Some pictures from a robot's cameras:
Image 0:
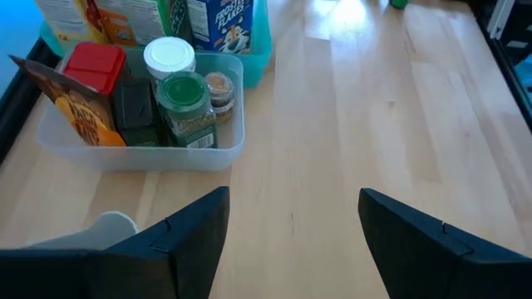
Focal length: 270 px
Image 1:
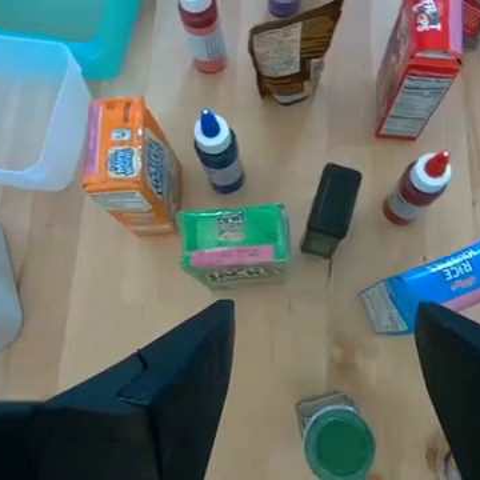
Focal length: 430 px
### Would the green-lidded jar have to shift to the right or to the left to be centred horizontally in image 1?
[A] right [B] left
B

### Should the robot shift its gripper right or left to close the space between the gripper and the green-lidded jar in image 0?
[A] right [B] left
B

